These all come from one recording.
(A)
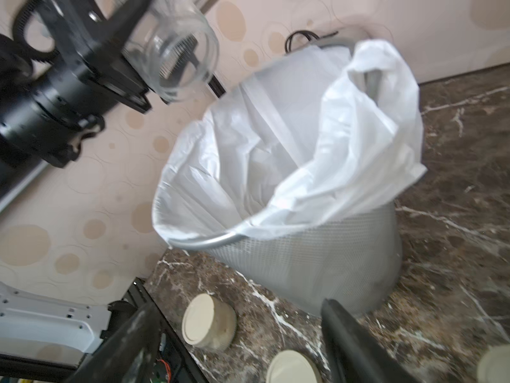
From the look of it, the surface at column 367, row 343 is 7.1 cm from the camera.
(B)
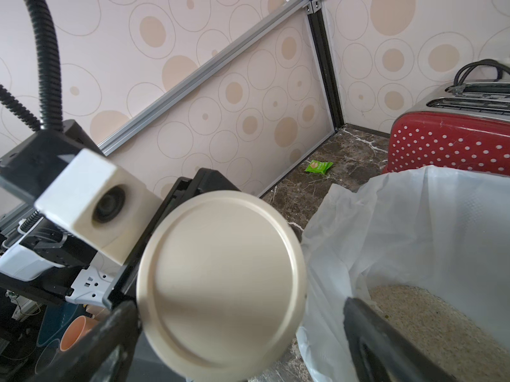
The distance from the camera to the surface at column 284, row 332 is 9.0 cm.
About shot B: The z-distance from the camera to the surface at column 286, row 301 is 9.6 cm.
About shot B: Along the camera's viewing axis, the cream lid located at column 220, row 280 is 9.9 cm out.
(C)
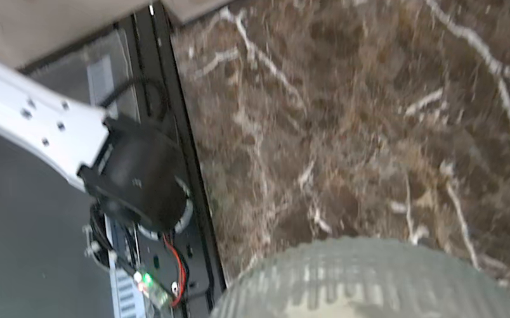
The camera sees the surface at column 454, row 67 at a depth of 48.9 cm.
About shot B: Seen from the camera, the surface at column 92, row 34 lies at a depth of 44.3 cm.
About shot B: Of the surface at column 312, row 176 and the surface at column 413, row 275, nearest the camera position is the surface at column 413, row 275.
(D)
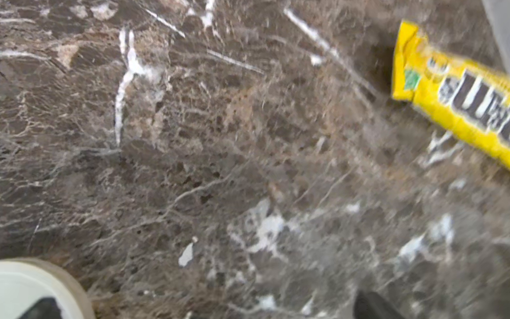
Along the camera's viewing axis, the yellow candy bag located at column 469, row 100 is 23.1 cm out.
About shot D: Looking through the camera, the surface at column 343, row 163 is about 21.9 cm away.
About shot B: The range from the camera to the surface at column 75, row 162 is 8.5 cm.
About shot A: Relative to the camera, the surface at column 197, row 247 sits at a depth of 15.7 cm.
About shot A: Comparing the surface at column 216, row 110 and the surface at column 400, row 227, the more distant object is the surface at column 400, row 227.
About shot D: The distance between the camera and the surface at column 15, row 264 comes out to 13.5 cm.
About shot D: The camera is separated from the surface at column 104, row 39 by 18.7 cm.
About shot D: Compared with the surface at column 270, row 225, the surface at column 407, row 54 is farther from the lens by 3.6 cm.
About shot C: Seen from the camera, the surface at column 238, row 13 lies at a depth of 59.0 cm.
